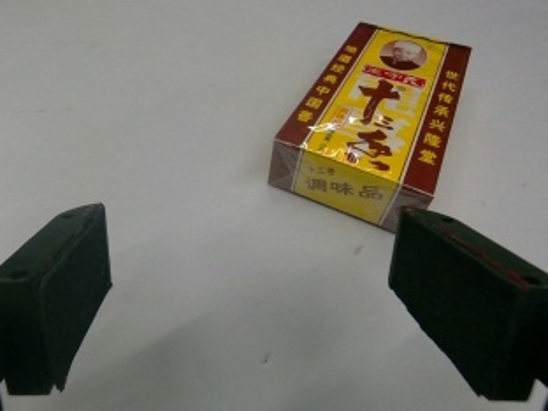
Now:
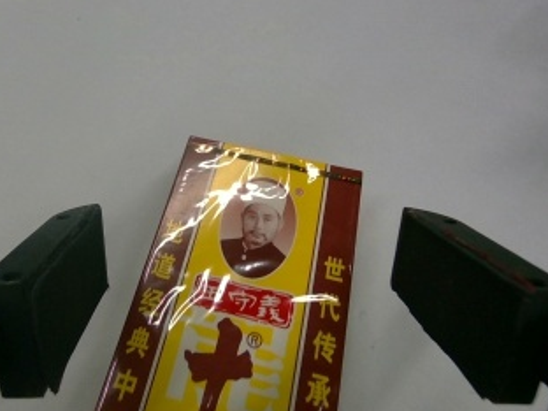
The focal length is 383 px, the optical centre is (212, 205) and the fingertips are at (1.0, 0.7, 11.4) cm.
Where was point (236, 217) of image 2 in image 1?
[389, 50]
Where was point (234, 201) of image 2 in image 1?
[387, 44]
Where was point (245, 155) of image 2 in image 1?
[395, 31]
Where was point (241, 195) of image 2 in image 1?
[392, 43]
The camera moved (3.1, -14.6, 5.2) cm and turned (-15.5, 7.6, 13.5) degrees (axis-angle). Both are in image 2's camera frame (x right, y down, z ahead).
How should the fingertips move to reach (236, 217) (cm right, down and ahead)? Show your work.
Same point in image 1: (389, 50)
Lens distortion: small
Corrected for the turn = (389, 50) rotated by (15.5, -7.6, -13.5) degrees = (298, -115)
Shift in y = -115 − 217 = -332 px
Pixels from centre = -115 − 205 = -320 px
Depth = (focal length × move down − pixels from centre × move ahead) ÷ shift = (383 × (-14.6) − (-320) × 5.2) ÷ (-332) = (-5591.8 − (-1664)) ÷ (-332) = -3927.8 ÷ (-332) = 11.8 cm
Right of the camera = (x − centre x) × depth ÷ focal length = (236 − 212) × 11.8 ÷ 383 = 0.7 cm
Down from the camera = (y − centre y) × depth ÷ focal length = (217 − 205) × 11.8 ÷ 383 = 0.4 cm
From the fingertips = (right, down, depth) − fingertips = (0.7, 0.4, 11.8) − (1.0, 0.7, 11.4) = (-0.3, -0.3, 0.4) cm
Between the fingers? maybe
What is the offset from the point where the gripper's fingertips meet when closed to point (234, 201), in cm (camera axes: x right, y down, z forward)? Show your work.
Same point in image 1: (387, 44)
Lens distortion: small
Corrected for the turn = (387, 44) rotated by (15.5, -7.6, -13.5) degrees = (295, -123)
Shift in y = -123 − 201 = -324 px
Pixels from centre = -123 − 205 = -328 px
Depth = (focal length × move down − pixels from centre × move ahead) ÷ shift = (383 × (-14.6) − (-328) × 5.2) ÷ (-324) = (-5591.8 − (-1705.6)) ÷ (-324) = -3886.2 ÷ (-324) = 12.0 cm
Right of the camera = (x − centre x) × depth ÷ focal length = (234 − 212) × 12.0 ÷ 383 = 0.7 cm
Down from the camera = (y − centre y) × depth ÷ focal length = (201 − 205) × 12.0 ÷ 383 = -0.1 cm
From the fingertips = (right, down, depth) − fingertips = (0.7, -0.1, 12.0) − (1.0, 0.7, 11.4) = (-0.3, -0.8, 0.6) cm
Between the fingers? maybe
